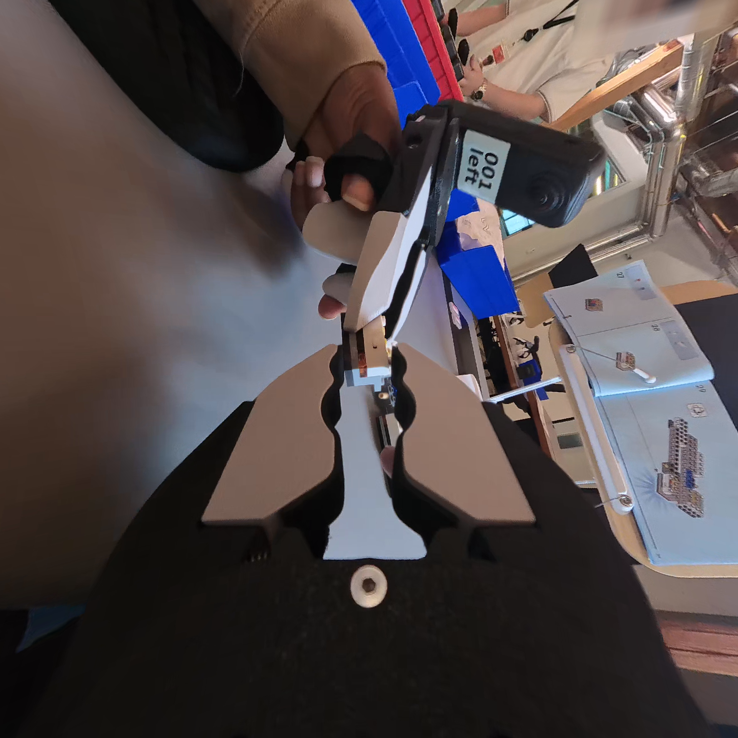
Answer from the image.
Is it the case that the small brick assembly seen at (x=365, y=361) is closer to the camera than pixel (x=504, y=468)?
No.

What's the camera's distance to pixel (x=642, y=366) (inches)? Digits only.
15.4

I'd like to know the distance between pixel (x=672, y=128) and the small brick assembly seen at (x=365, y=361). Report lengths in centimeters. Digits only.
498.7

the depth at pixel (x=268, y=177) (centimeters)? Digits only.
22.7

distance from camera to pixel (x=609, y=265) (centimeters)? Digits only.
451.1

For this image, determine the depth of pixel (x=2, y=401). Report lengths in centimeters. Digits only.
9.0

